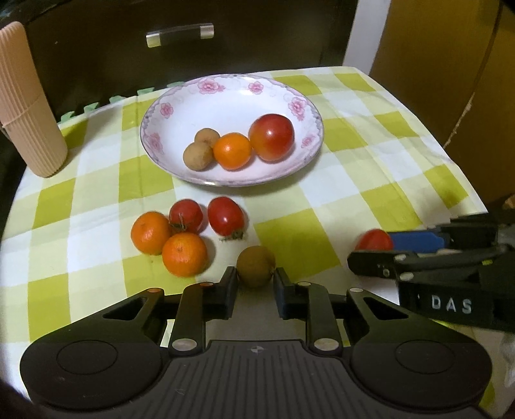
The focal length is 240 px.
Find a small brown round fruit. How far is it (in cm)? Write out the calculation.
Position in the image: (256, 261)
Endpoints: (255, 246), (255, 287)
Size in pixels = 287 - 246 = 41 px
Physical size ≈ 2.6 cm
Distance = focal length · physical size / size in pixels = 240 · 2.6 / 41 = 15.2 cm
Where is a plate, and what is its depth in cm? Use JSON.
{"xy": [226, 103], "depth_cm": 26.7}
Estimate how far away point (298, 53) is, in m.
0.32
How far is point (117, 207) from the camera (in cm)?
19.3
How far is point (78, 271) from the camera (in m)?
0.16
